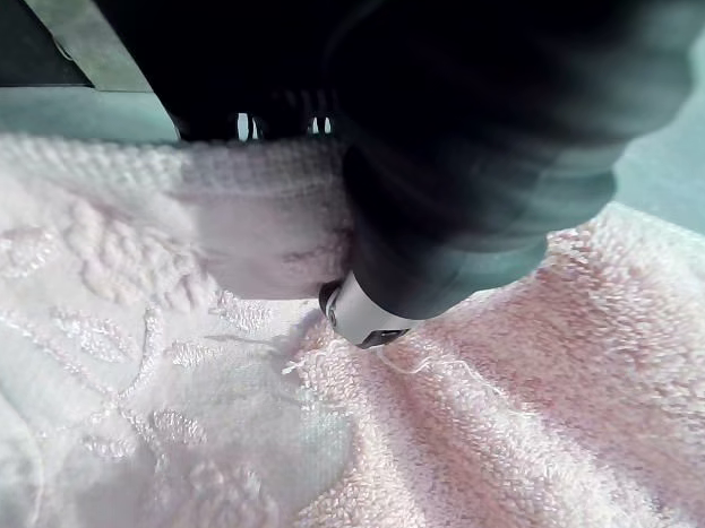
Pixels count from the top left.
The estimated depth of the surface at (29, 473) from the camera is 115 millimetres.
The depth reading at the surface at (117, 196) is 96 millimetres.
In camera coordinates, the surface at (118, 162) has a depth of 89 millimetres.
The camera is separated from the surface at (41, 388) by 122 millimetres.
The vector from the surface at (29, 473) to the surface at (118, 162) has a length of 113 millimetres.
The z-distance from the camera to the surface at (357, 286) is 83 millimetres.
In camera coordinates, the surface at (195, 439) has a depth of 118 millimetres.
